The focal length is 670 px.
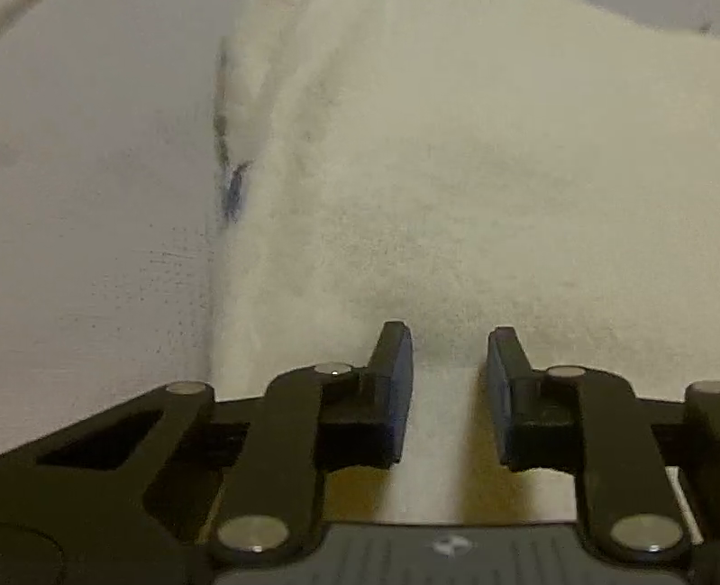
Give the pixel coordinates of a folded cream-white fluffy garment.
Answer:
(644, 197)

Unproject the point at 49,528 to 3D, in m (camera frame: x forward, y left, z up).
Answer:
(0.065, 0.034, -0.026)

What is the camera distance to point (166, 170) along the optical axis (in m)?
0.224

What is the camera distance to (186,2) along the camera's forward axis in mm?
292

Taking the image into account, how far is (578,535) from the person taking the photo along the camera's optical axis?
6.6cm

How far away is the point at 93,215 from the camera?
0.681 feet

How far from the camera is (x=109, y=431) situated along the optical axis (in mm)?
89

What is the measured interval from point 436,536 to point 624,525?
0.020m

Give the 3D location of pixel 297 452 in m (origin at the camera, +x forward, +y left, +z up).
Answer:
(0.083, 0.008, -0.020)

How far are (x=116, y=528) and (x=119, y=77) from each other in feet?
0.741

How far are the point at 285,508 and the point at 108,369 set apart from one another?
0.401 feet

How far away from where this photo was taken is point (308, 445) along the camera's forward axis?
3.32 inches

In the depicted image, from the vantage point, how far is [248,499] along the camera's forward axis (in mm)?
73

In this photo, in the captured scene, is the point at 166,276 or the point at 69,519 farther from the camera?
the point at 166,276

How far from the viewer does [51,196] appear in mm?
209

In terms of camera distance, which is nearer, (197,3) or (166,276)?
(166,276)

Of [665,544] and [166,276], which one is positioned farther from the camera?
[166,276]
